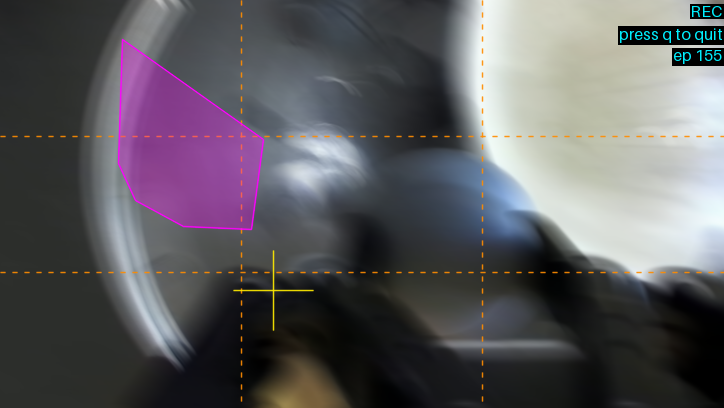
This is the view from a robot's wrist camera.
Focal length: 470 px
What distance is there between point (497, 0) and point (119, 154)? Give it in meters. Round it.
0.19 meters
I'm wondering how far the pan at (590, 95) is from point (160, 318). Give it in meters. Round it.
0.23 meters
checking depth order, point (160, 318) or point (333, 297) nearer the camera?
point (333, 297)
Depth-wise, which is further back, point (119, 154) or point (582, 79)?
point (582, 79)
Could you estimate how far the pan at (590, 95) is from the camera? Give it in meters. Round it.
0.24 meters
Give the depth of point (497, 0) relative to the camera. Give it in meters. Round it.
0.23 meters
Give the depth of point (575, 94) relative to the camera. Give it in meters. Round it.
0.24 meters
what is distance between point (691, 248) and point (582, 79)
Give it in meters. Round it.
0.09 meters
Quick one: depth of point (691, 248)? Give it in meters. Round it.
0.22 meters
